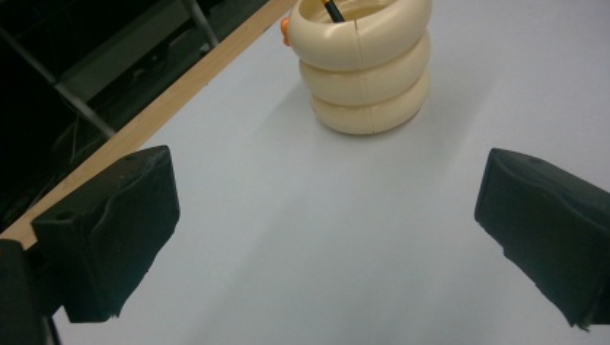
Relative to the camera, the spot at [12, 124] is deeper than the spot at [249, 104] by 35.7 inches.
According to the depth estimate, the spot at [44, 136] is 54.1 inches from the camera.
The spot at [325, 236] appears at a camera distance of 8.9 inches.
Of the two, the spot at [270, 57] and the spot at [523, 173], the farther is the spot at [270, 57].
